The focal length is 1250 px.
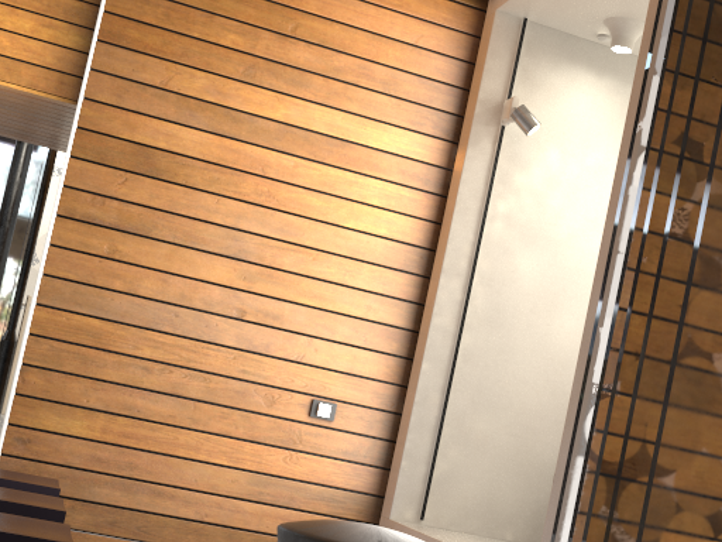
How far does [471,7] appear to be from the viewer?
6.19m

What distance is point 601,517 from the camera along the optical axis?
1476mm

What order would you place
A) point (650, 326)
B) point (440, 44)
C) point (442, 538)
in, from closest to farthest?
point (650, 326), point (442, 538), point (440, 44)

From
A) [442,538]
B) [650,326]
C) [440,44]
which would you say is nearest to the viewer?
[650,326]

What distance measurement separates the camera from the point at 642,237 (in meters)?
1.53

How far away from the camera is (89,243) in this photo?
5.63 meters

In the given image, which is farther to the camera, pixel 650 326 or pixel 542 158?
pixel 542 158

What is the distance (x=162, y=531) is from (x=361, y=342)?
1.26 m

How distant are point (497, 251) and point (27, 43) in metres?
2.78

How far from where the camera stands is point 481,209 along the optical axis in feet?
19.4

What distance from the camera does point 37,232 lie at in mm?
8863

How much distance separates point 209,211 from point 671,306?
445 centimetres

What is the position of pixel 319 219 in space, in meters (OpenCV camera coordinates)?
(-0.19, -0.24, 5.90)

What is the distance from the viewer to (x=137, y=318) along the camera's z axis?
565 cm

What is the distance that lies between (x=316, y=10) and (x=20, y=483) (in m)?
2.62

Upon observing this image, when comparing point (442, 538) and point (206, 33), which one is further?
point (206, 33)

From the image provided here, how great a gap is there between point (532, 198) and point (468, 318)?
2.17 ft

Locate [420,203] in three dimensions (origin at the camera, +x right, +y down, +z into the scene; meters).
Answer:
(0.29, -0.32, 6.03)

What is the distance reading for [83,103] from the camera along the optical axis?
5667 mm

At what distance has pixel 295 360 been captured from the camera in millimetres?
5821

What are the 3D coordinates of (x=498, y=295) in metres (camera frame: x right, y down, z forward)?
(0.65, 0.12, 5.90)

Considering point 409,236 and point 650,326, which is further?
point 409,236

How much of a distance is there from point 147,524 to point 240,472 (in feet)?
1.56
